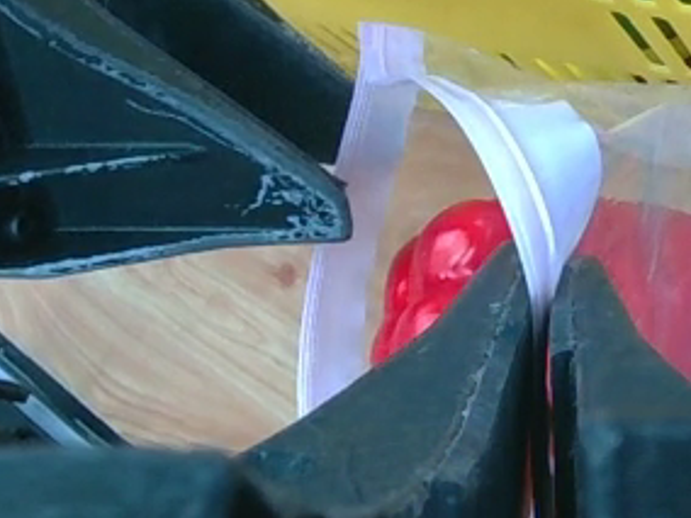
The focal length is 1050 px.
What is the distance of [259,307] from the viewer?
584 millimetres

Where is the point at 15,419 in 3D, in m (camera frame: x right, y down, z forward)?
(-0.167, 0.082, 0.615)

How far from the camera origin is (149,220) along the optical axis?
9.78 inches

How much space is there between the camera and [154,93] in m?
0.224

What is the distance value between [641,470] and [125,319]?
0.621 meters

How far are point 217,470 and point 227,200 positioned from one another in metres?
0.201

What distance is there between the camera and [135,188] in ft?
0.800

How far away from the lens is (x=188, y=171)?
0.778 ft

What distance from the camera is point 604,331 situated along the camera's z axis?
10.7 cm

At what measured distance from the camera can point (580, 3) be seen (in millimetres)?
302

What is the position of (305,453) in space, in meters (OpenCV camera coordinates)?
(-0.002, 0.014, 0.082)

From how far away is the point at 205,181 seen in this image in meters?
0.238

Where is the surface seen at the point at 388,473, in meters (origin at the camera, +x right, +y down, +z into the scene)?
(0.003, 0.015, 0.077)

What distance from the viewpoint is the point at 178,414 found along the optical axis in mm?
586
